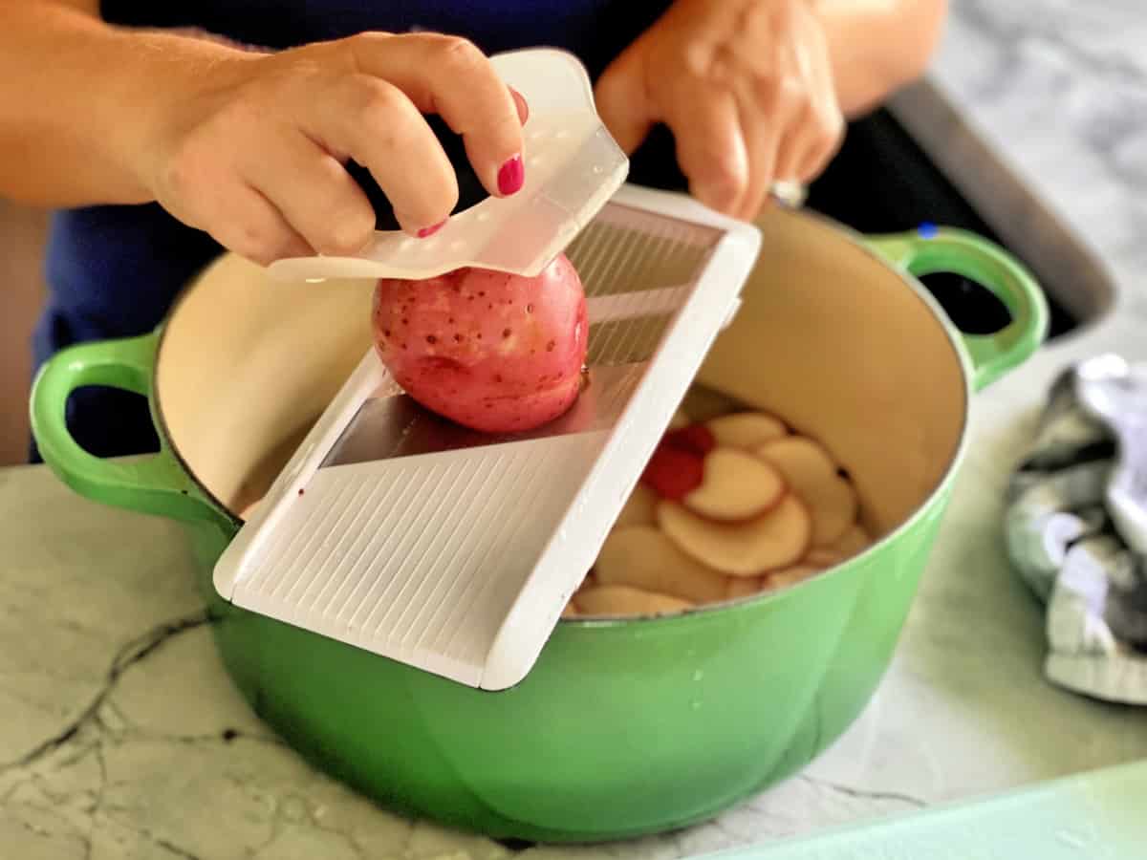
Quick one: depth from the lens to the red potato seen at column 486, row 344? Approximately 63.4 centimetres.
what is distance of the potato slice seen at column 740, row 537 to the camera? Approximately 79.9 centimetres.
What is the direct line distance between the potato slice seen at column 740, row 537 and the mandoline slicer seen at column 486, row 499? Approximately 21.0 centimetres.
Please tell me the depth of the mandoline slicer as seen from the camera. Approximately 61.6 centimetres.
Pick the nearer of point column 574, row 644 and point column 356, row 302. Point column 574, row 644.
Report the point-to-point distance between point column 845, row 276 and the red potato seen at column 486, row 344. Approximately 23.6 centimetres.
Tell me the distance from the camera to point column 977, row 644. Approximately 77.1 centimetres.
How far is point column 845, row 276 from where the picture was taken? Approximately 81.6 centimetres.
